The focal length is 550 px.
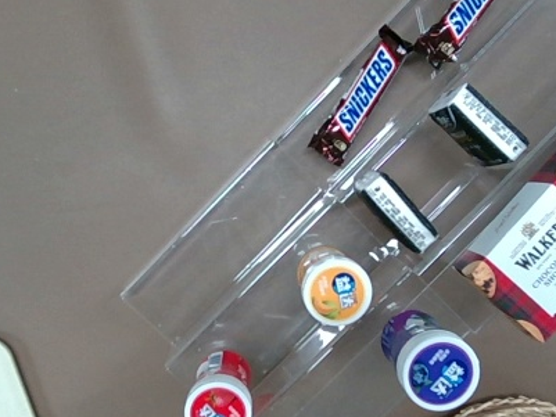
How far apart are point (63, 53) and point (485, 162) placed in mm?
415

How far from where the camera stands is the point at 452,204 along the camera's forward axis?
56.8 cm

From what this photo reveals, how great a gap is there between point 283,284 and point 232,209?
93mm

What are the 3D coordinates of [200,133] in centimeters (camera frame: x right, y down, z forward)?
(-7.8, -7.5, 56.1)

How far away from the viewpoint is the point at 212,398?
1.318 feet

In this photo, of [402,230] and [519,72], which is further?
[519,72]

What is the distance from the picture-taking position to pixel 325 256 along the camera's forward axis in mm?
408

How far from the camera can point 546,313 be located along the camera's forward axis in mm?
390

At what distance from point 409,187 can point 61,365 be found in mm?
406

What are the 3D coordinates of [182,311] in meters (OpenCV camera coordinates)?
(-0.100, 0.107, 0.569)

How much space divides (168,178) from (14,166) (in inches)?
5.97

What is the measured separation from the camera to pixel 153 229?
1.846 feet

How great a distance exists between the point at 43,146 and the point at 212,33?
0.663 ft

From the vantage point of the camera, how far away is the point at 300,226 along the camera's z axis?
0.561m

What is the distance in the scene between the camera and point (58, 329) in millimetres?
567

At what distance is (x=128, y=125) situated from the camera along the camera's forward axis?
1.834ft

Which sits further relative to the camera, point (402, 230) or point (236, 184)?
point (236, 184)

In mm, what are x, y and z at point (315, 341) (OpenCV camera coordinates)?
(39, 138, 561)

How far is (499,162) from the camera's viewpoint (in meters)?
0.448

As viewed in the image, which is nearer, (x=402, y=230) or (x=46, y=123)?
(x=402, y=230)

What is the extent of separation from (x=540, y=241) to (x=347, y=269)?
0.465 feet
